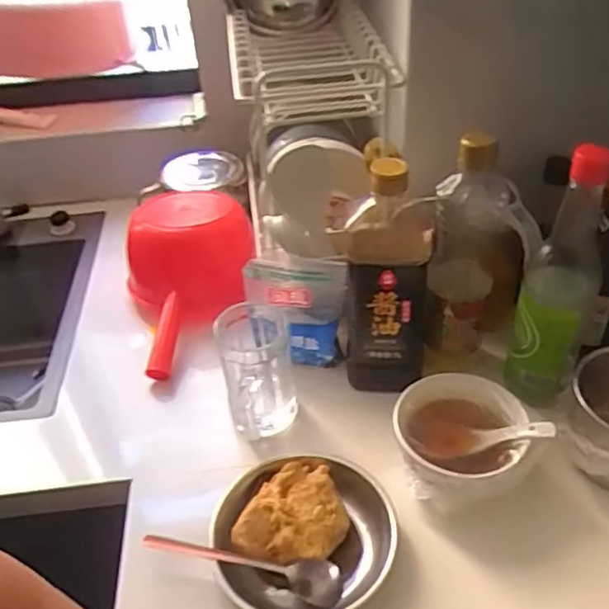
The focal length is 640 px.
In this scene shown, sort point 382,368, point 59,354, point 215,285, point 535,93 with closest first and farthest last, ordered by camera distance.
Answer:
point 382,368, point 215,285, point 59,354, point 535,93

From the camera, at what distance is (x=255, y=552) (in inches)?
21.83

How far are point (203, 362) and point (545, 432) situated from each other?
42.5 centimetres

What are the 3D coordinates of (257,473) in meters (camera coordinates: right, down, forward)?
(-0.045, 0.164, 0.623)

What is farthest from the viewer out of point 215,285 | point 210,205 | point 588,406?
point 210,205

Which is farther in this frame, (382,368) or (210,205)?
(210,205)

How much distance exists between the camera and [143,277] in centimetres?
84.3

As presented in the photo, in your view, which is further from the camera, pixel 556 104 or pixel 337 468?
pixel 556 104

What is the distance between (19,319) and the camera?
1.10m

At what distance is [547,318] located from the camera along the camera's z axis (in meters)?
0.63

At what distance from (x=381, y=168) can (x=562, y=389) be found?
30.3cm

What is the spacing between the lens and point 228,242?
30.82 inches

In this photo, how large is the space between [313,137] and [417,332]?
0.29m

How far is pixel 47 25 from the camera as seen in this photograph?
0.94 metres

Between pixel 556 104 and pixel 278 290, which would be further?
pixel 556 104

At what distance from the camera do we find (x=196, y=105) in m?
1.06

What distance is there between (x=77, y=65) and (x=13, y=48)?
10.7 cm

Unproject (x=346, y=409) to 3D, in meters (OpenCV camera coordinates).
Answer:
(0.047, 0.120, 0.728)

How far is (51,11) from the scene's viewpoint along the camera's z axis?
36.57 inches

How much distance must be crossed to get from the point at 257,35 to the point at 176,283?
0.36 m

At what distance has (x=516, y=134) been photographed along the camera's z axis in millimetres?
1205

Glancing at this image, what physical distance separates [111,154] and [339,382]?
2.189 ft

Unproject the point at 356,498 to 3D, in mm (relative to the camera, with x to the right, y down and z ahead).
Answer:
(50, 189, 625)
